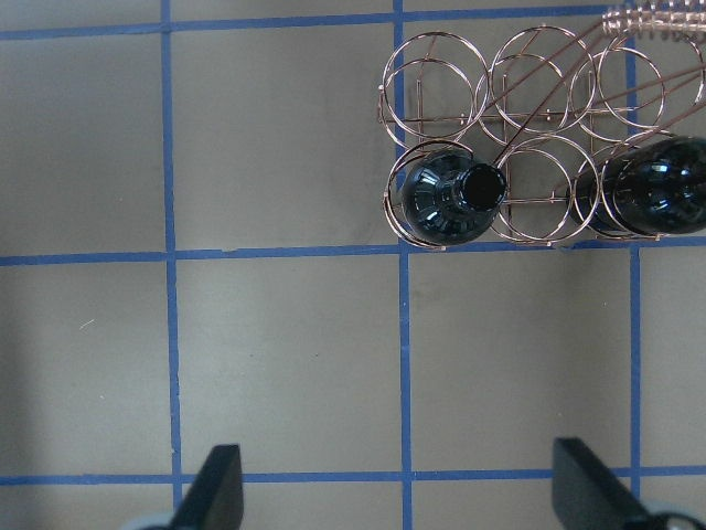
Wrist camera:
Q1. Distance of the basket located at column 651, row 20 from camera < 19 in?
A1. yes

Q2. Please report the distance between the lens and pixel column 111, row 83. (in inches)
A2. 20.9 in

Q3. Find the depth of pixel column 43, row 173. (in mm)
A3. 537 mm

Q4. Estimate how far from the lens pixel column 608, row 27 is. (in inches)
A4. 8.5 in

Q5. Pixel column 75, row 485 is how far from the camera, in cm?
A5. 54.6 cm

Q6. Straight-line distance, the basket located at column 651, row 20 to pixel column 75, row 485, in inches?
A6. 25.2 in

